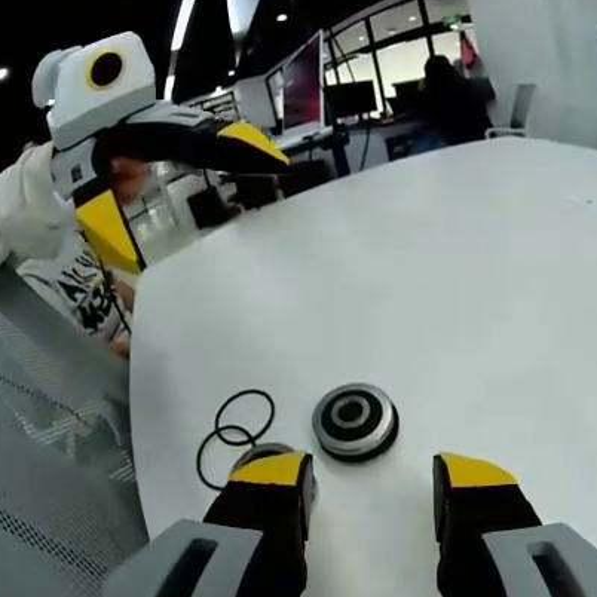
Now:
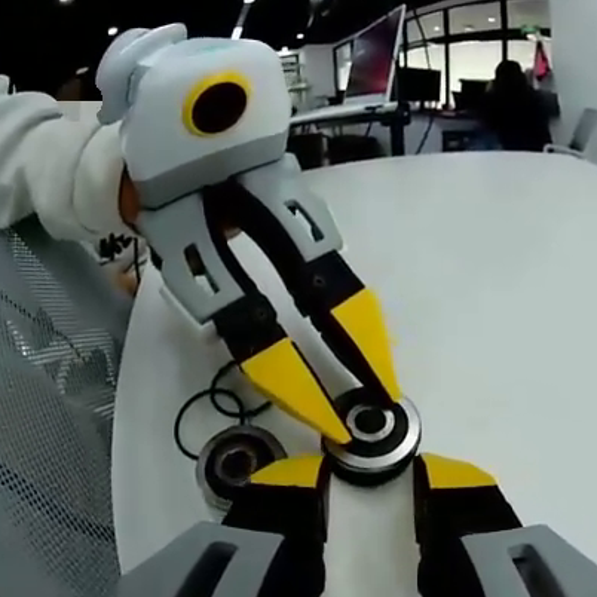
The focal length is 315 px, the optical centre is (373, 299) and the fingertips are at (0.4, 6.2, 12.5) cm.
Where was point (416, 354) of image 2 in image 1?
[389, 351]
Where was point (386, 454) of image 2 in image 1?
[367, 435]
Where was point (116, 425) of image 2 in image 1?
[139, 475]
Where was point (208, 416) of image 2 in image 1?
[222, 451]
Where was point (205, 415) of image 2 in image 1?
[220, 451]
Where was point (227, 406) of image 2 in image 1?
[236, 437]
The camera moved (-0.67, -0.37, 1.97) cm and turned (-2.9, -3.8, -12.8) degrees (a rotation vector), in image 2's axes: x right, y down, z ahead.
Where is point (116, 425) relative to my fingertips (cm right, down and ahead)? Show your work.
In image 1: (139, 475)
Lens distortion: too large to triangulate
Estimated depth ~ 13.1 cm
Right of the camera ~ -15.5 cm
Down from the camera ~ 7.6 cm
Offset = (right, down, depth) - fingertips = (-15.5, 7.6, 13.1) - (0.4, 6.2, 12.5) = (-15.9, 1.4, 0.6) cm
Between the fingers? no
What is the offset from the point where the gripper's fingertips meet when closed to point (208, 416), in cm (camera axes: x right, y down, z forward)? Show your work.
In image 1: (222, 451)
Lens distortion: too large to triangulate
Estimated depth ~ 14.4 cm
Right of the camera ~ -8.8 cm
Down from the camera ~ 6.3 cm
Offset = (right, down, depth) - fingertips = (-8.8, 6.3, 14.4) - (0.4, 6.2, 12.5) = (-9.2, 0.1, 1.9) cm
Between the fingers? no
